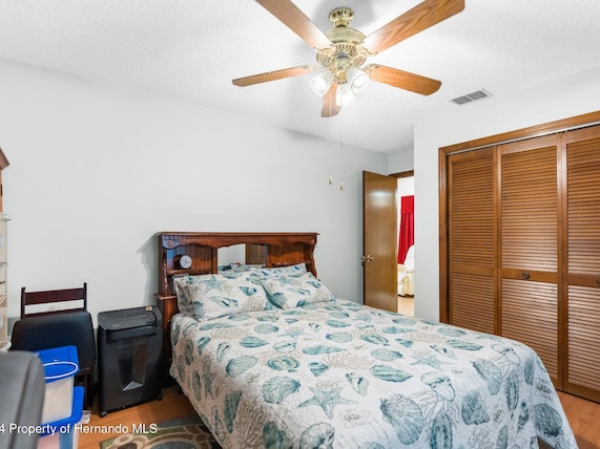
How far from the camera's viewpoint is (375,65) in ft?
5.76

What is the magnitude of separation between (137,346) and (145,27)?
84.0 inches

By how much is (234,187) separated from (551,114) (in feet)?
9.22

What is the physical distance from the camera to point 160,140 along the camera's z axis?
2.84m

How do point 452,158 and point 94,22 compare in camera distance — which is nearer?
point 94,22

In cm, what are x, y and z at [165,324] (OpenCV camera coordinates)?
(-111, 83, 268)

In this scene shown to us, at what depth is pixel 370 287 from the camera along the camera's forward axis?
13.8ft

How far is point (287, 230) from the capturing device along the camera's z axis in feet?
11.9

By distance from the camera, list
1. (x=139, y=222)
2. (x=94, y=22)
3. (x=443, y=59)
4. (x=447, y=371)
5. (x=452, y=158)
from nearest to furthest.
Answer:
1. (x=447, y=371)
2. (x=94, y=22)
3. (x=443, y=59)
4. (x=139, y=222)
5. (x=452, y=158)

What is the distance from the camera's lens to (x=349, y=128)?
3.64m

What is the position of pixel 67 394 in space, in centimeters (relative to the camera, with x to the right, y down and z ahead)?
(-94, 69, 131)

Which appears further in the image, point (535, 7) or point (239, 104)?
point (239, 104)

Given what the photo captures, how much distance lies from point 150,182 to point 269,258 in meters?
1.35

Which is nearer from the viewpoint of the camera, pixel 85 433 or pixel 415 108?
pixel 85 433

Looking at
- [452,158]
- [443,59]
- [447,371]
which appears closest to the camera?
[447,371]

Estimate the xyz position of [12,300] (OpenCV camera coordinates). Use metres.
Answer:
(-1.97, 0.52, 2.23)

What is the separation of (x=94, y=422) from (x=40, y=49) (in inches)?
97.3

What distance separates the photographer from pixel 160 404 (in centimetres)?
239

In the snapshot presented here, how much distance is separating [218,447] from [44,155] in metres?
2.31

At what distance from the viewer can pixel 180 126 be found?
9.64ft

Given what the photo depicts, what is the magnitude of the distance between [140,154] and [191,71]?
0.84 m

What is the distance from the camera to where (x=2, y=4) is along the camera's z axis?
1700 millimetres

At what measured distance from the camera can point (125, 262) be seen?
2664 mm
